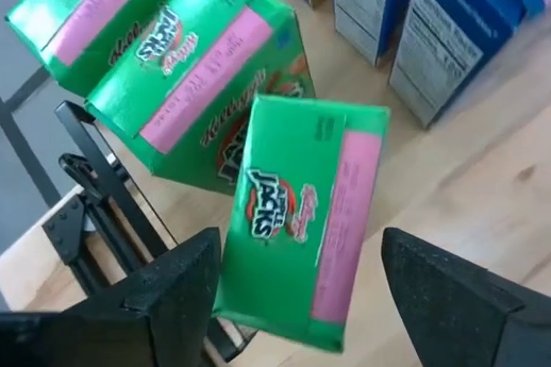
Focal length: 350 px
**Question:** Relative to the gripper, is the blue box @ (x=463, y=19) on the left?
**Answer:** no

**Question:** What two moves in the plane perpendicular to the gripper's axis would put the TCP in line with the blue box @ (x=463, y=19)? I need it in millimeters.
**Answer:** 53 mm to the right / 67 mm up

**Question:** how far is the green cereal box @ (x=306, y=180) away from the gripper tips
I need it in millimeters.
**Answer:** 21 mm

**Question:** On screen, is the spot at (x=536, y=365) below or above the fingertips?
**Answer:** below

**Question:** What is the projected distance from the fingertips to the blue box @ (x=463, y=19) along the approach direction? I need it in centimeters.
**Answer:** 2.8 cm

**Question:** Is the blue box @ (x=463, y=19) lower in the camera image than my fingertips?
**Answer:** no

